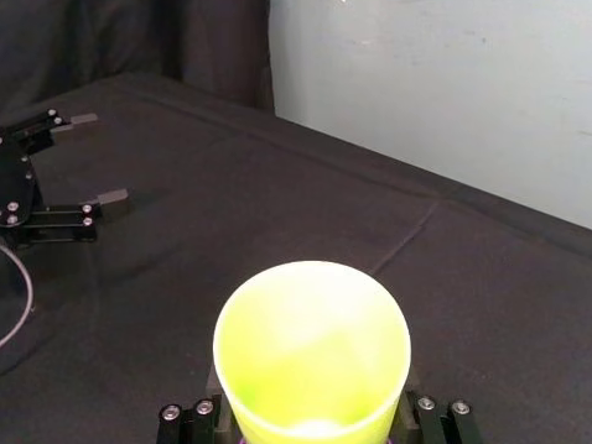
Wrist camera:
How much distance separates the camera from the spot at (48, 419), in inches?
Roughly 11.9 inches
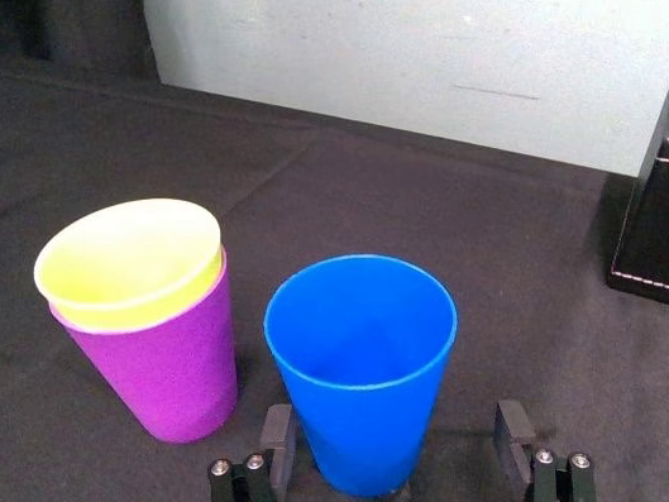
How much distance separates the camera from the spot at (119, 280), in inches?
Roughly 8.3 inches
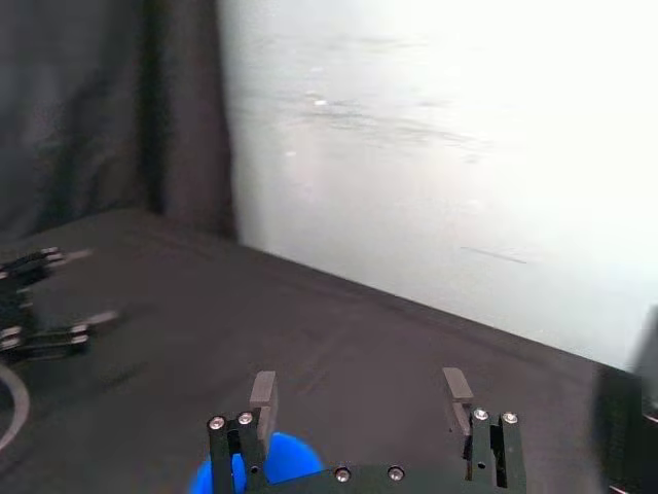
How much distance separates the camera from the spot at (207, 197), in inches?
Roughly 32.9 inches
